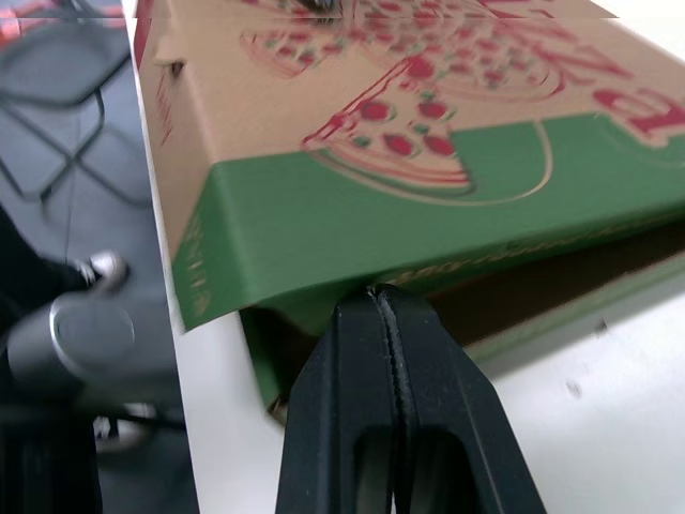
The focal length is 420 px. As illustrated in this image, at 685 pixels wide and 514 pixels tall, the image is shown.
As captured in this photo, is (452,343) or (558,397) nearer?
(452,343)

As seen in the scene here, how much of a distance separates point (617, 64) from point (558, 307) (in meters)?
0.111

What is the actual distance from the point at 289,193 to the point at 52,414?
32.5cm

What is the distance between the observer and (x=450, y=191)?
0.110 metres

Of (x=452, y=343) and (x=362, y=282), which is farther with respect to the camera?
(x=362, y=282)

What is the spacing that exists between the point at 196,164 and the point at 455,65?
101 mm

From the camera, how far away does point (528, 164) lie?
12.2 cm

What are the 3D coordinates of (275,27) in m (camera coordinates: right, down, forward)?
(-0.025, -0.088, 0.157)

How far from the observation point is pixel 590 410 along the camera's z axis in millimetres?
138

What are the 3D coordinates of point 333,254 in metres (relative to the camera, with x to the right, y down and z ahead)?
(-0.002, -0.001, 0.091)

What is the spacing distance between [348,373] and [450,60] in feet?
0.450

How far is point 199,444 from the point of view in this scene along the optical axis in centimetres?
14.6

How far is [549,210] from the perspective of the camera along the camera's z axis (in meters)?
0.111

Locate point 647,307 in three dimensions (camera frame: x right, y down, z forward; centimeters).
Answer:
(11.4, 1.8, 15.4)

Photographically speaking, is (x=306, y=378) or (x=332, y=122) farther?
(x=332, y=122)

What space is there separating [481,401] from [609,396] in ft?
0.351

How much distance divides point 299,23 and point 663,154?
0.448 ft

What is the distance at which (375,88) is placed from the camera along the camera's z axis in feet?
0.455

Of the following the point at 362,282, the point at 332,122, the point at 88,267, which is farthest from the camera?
the point at 88,267

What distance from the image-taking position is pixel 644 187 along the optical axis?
0.402 feet

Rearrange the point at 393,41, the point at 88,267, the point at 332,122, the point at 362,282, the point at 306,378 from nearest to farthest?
1. the point at 306,378
2. the point at 362,282
3. the point at 332,122
4. the point at 393,41
5. the point at 88,267

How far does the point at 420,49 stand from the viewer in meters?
0.159

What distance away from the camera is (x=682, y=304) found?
153 millimetres
